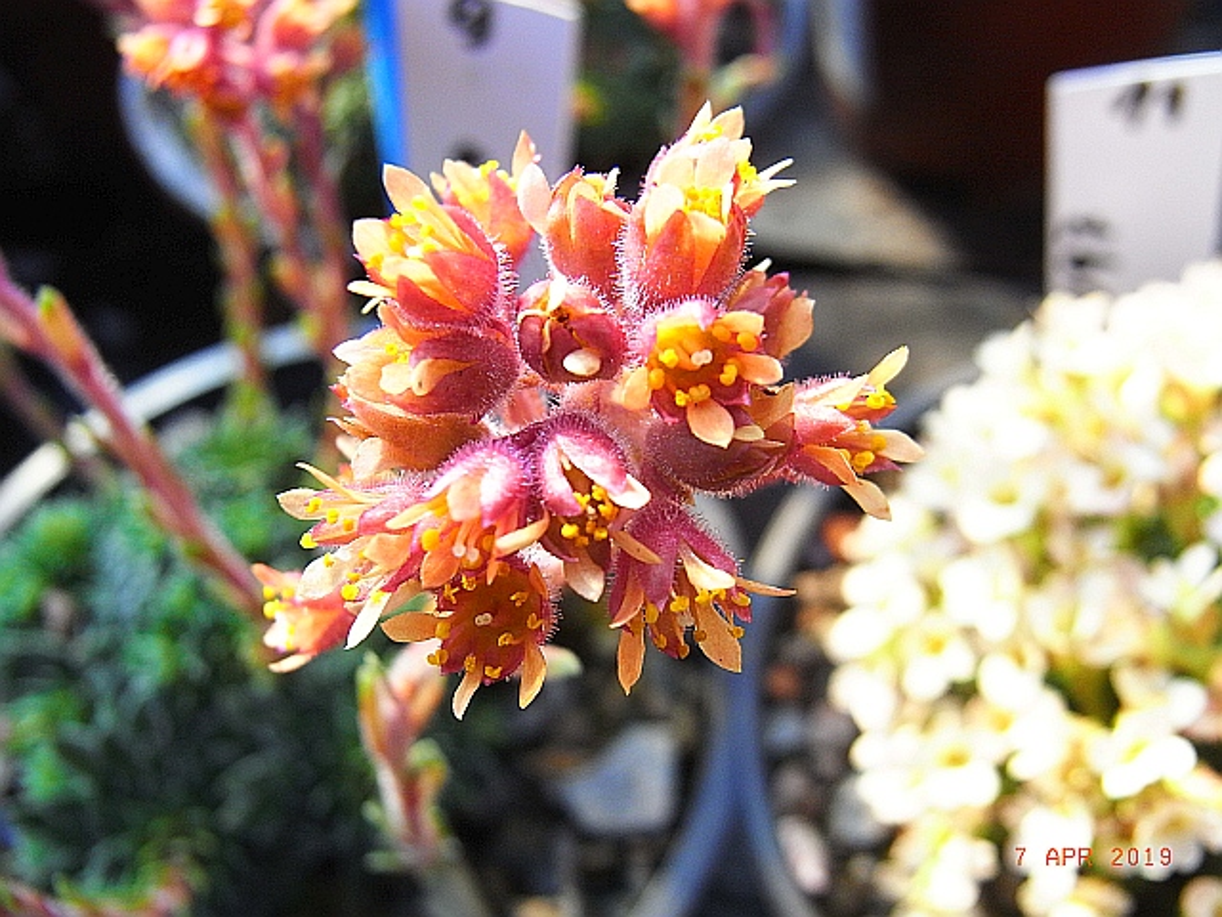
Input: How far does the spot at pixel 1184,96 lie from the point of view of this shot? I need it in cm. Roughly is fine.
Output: 13
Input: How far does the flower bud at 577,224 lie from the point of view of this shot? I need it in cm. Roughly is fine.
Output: 9
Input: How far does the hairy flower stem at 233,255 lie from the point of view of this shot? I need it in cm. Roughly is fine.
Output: 15
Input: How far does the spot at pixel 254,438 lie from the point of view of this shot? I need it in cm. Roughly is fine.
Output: 16
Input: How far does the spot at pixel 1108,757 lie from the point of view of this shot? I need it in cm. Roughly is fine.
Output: 12
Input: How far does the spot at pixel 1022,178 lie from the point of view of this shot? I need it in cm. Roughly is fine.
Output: 20
